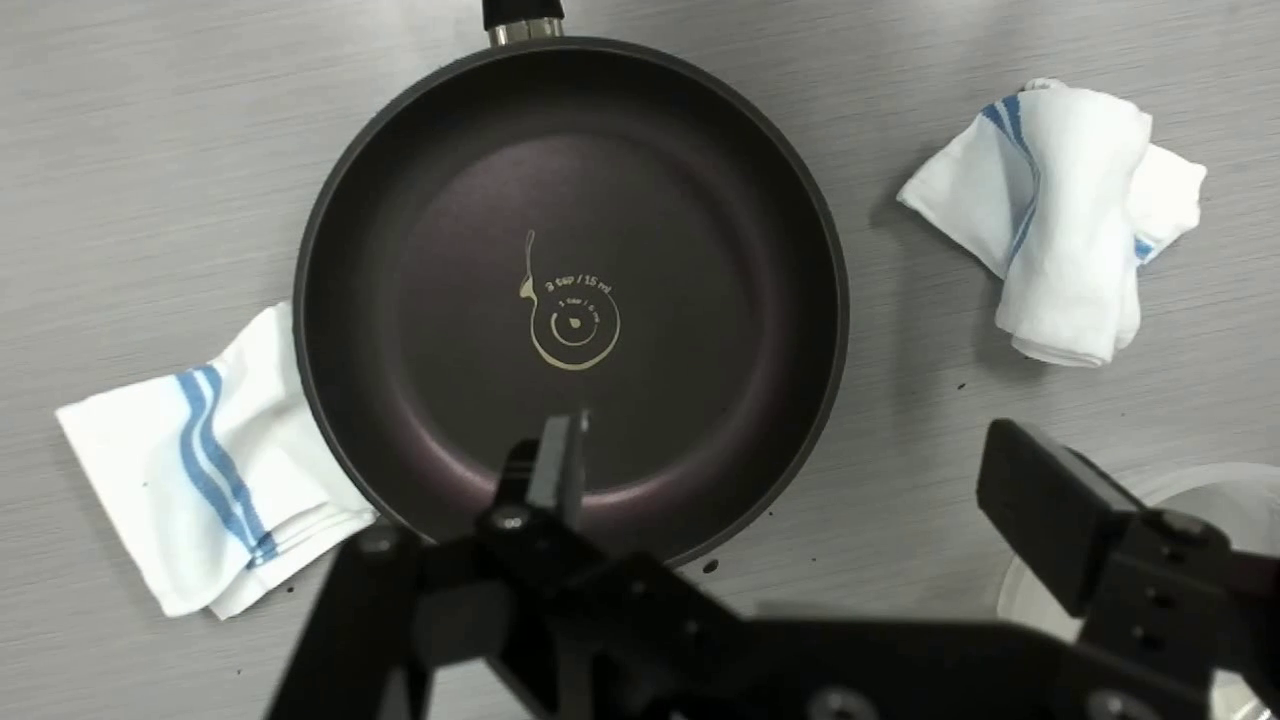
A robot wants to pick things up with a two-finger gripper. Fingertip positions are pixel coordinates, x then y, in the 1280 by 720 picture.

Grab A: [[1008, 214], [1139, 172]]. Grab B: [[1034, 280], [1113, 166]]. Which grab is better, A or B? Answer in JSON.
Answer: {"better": "A", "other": "too_narrow"}

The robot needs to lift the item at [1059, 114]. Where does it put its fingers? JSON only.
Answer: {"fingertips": [[1009, 237], [1137, 210]]}

